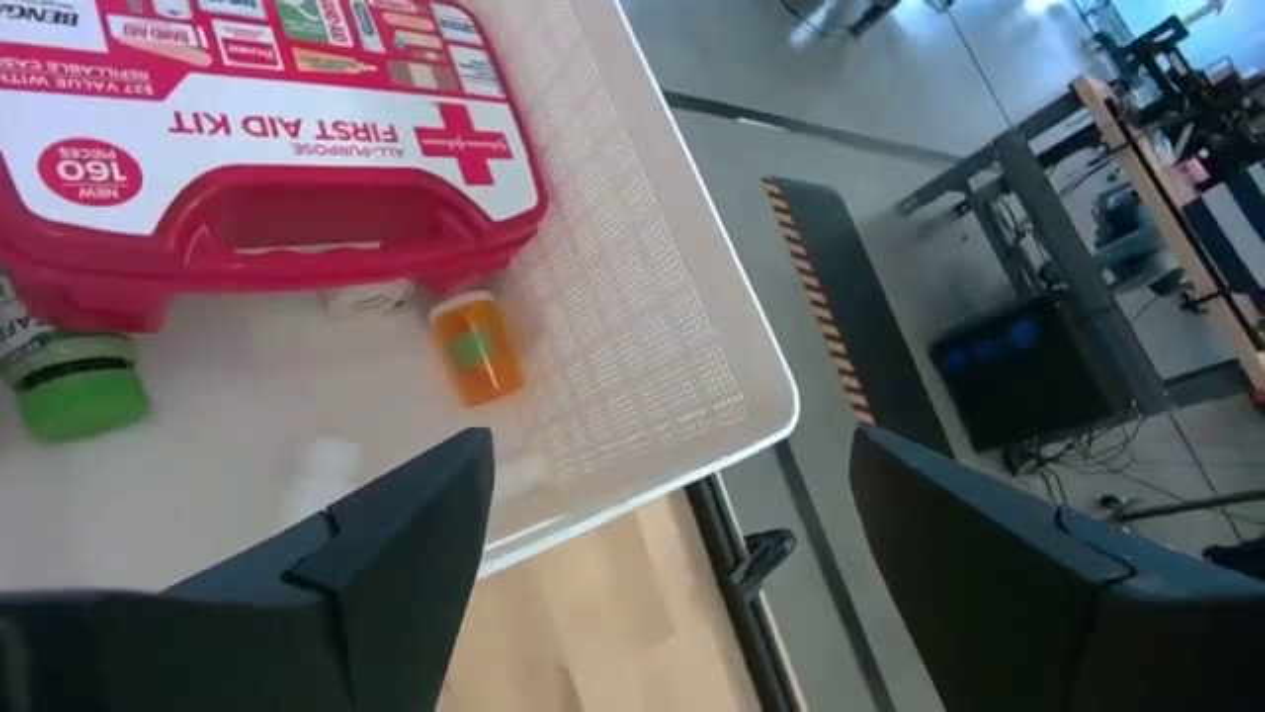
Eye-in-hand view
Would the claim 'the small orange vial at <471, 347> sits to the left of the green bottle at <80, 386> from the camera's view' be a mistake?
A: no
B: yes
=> B
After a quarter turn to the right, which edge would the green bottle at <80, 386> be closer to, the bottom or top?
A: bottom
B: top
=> B
